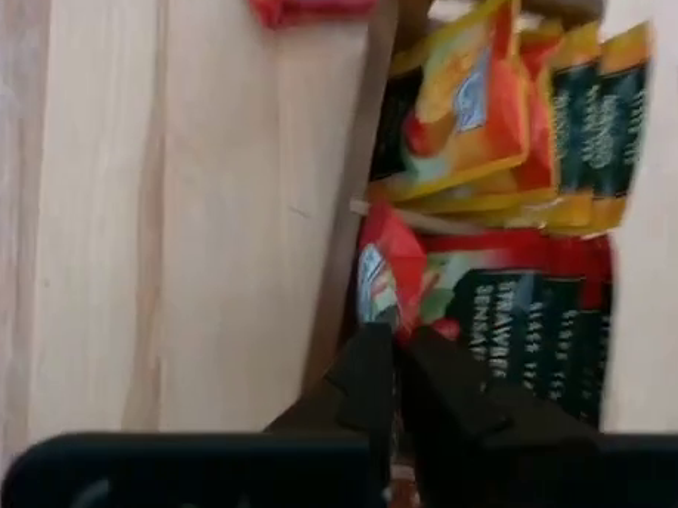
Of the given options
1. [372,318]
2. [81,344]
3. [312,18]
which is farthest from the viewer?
[312,18]

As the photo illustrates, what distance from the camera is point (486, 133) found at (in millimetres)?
132

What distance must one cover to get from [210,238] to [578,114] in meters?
0.138

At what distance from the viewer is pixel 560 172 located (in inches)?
5.52

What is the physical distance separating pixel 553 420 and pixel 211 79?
18.6cm

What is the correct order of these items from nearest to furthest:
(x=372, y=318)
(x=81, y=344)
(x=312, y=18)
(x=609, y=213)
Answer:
(x=372, y=318)
(x=609, y=213)
(x=81, y=344)
(x=312, y=18)

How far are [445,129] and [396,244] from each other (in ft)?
0.156

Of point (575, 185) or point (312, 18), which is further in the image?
point (312, 18)

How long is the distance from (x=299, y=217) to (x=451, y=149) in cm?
7.7

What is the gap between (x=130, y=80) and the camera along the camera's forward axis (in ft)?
0.643

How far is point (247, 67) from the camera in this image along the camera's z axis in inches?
7.93

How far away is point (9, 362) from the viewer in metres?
0.180

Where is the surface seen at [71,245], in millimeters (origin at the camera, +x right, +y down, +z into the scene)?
(-104, -3, 187)

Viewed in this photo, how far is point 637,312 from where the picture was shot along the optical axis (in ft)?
0.678

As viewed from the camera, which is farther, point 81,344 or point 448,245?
point 81,344

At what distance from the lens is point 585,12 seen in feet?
0.483

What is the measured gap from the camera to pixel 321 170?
199mm

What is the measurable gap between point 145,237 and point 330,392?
0.472 feet

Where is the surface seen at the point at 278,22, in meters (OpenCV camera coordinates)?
(-0.026, -0.098, 0.202)

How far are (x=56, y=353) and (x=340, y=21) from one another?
0.178 m

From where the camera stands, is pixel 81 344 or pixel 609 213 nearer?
pixel 609 213

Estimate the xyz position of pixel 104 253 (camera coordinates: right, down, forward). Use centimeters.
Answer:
(-9.1, 0.0, 18.8)

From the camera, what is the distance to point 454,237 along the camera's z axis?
13.9cm
